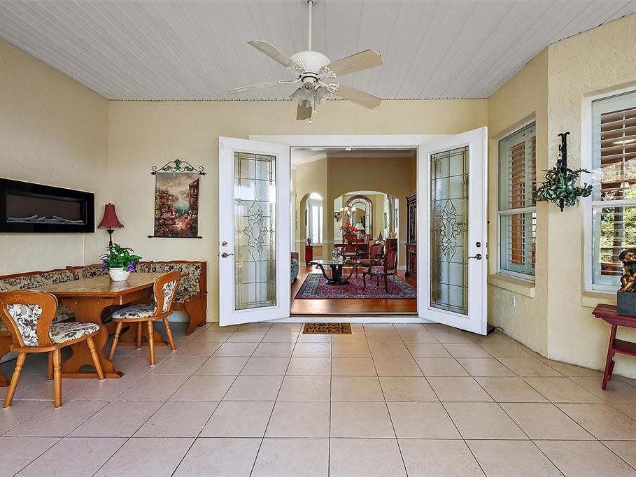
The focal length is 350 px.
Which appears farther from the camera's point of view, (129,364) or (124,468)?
(129,364)

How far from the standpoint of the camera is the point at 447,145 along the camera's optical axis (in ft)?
13.9

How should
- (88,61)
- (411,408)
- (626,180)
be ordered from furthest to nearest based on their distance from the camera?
(88,61) → (626,180) → (411,408)

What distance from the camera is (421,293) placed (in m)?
4.61

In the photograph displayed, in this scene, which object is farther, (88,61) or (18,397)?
(88,61)

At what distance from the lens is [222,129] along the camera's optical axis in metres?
4.78

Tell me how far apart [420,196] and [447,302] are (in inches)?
55.7

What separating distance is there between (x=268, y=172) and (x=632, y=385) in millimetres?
4252

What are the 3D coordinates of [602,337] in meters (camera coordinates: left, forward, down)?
(-2.54, 3.03, 0.88)

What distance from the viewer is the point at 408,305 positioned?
5719mm

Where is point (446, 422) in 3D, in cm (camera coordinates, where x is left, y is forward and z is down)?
(-84, 226, 120)

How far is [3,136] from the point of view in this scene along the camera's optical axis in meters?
3.41

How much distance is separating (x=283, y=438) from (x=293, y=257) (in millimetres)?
6793

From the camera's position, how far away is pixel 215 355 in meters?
3.57

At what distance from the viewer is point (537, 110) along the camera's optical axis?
11.4ft

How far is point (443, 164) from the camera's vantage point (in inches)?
173

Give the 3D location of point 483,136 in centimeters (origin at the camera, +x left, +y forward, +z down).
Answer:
(-185, 384, -114)

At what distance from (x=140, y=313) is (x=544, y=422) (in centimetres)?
341

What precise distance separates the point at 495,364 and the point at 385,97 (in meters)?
3.43

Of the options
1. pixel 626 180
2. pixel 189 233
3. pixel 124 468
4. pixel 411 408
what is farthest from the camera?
pixel 189 233

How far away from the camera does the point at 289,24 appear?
297 cm

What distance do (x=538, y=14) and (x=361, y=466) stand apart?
11.6 ft

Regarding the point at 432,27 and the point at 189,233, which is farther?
the point at 189,233
